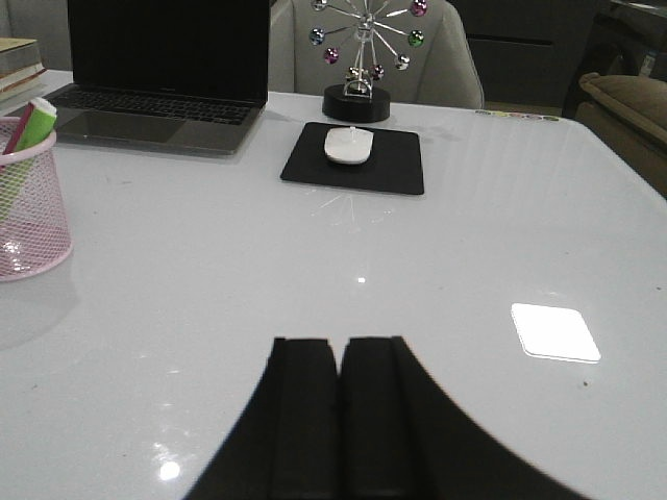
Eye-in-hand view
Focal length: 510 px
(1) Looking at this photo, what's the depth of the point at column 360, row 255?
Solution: 45.7 cm
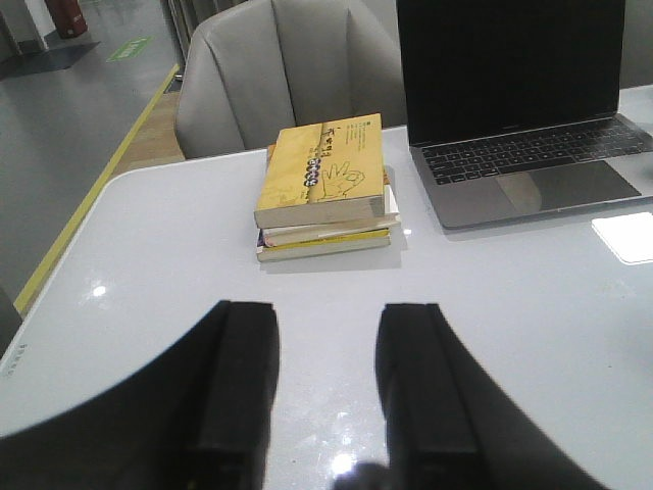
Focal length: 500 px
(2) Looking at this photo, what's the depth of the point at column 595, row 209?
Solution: 56.3 cm
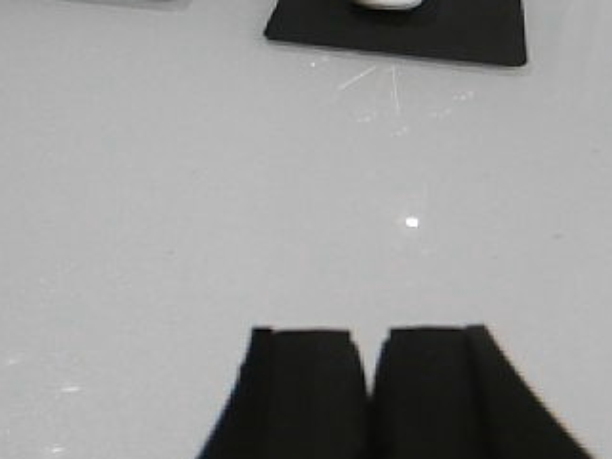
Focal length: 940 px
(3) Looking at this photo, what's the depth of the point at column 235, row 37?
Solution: 57.5 cm
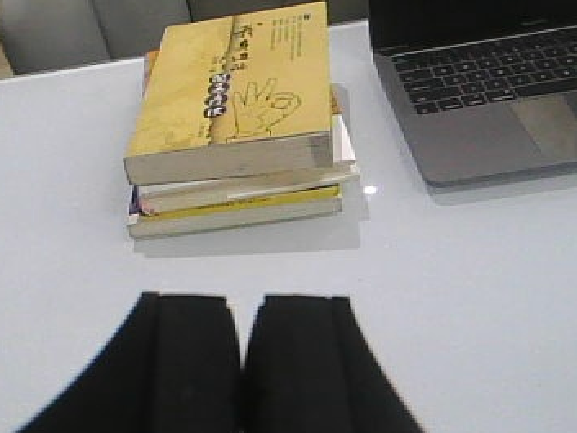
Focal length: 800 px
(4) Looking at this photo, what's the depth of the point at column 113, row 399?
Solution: 8.7 cm
